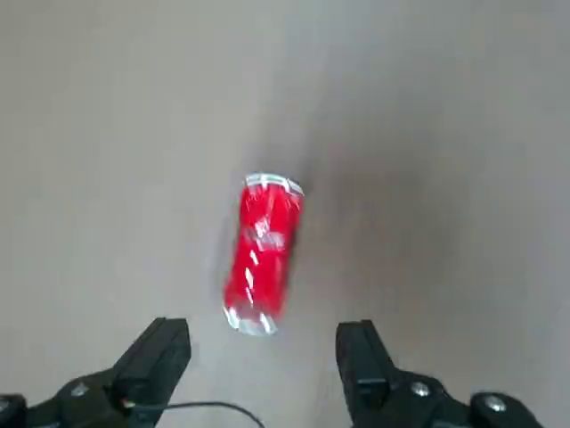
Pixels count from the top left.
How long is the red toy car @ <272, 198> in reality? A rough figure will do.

12 centimeters

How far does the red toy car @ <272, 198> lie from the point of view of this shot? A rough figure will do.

23 centimeters

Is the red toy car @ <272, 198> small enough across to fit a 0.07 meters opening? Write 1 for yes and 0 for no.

1

